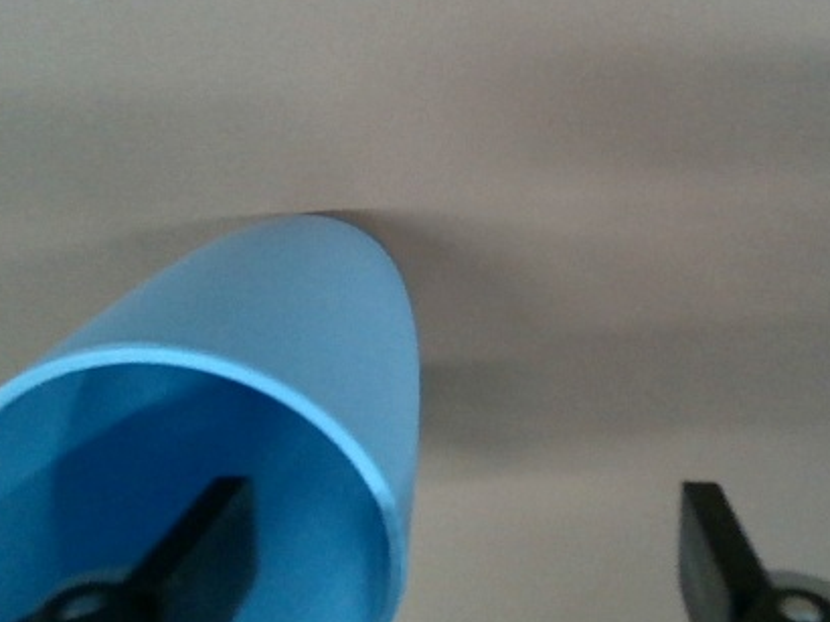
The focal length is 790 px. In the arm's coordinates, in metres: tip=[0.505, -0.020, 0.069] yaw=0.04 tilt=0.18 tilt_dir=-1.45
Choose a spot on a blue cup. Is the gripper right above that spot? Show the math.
Blue cup: at (262, 359)
Where the gripper would land: (482, 342)
Error right in the image ≈ -0.031 m
Error up in the image ≈ 0.046 m (measured parallel to the ground, though from here the point appears below the landing spot)
Image right, in the arm's axes = (cos(yaw), sin(yaw)) = (cos(0.04), sin(0.04)) = (0.999, 0.040)
Image up, in the arm's axes = (-sin(yaw), cos(yaw)) = (-0.040, 0.999)
Move = error right × image right + error up × image up = -0.031 × (0.999, 0.040) + 0.046 × (-0.040, 0.999) = (-0.033, 0.045) m
New position = tip + move = (0.505, -0.020) + (-0.033, 0.045) = (0.472, 0.025) m
Distance to move = √((-0.033)² + 0.045²) = 0.056 m
Lined up (within 0.02 m)? 0.056 ≥ 0.02, so no
